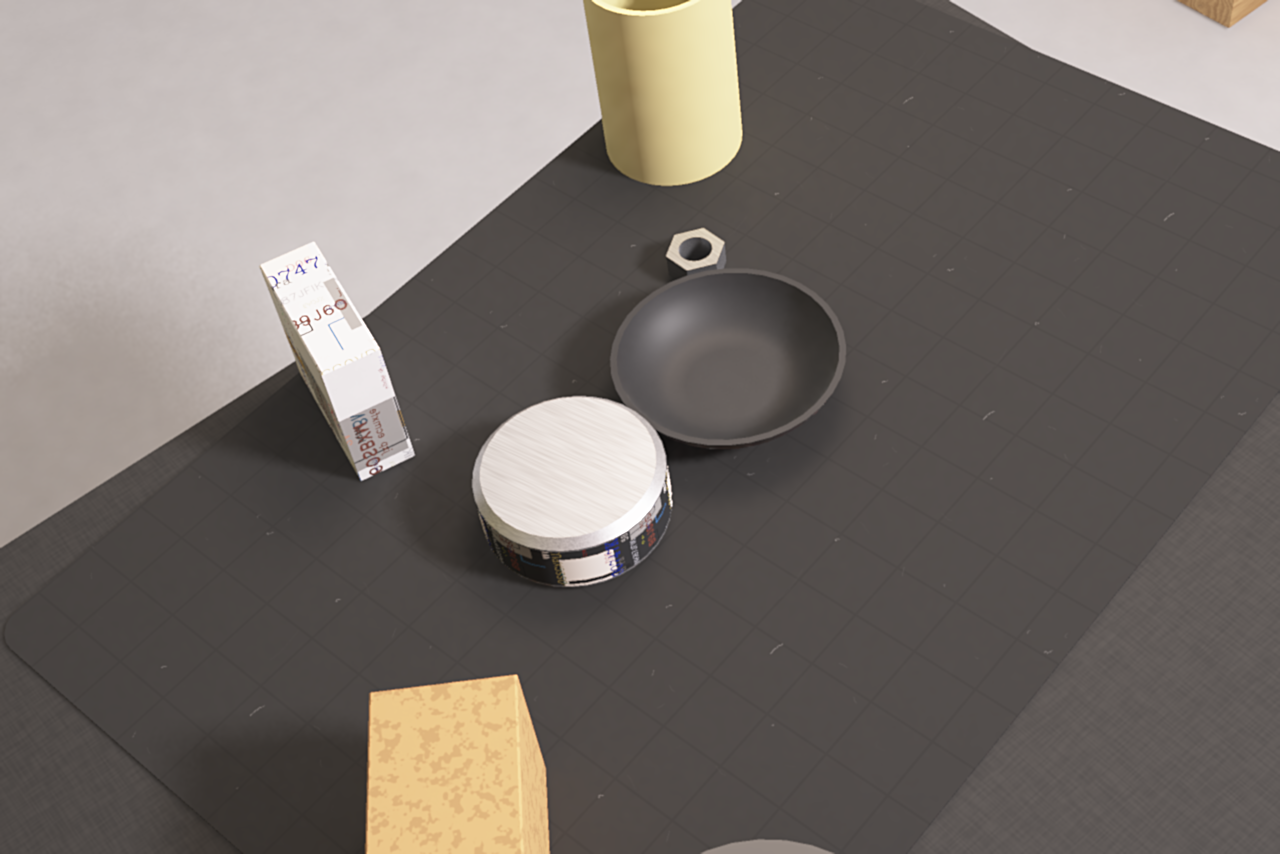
In terms of distance to the camera, between the can near x=573, y=491 and the nut near x=695, y=248 the larger belongs to the nut.
The 3D distance between the box near x=338, y=360 and the nut near x=695, y=248 comes to 207 millimetres.
The Euclidean distance from pixel x=460, y=648 to the bowl near x=728, y=357 measures 193 millimetres.
The Euclidean distance from pixel x=779, y=346 to the can near x=573, y=491 measures 140 millimetres.
Looking through the camera, pixel x=779, y=346 is about 848 millimetres away.
Relative to the camera, the bowl near x=728, y=357 sits at a depth of 848 millimetres.
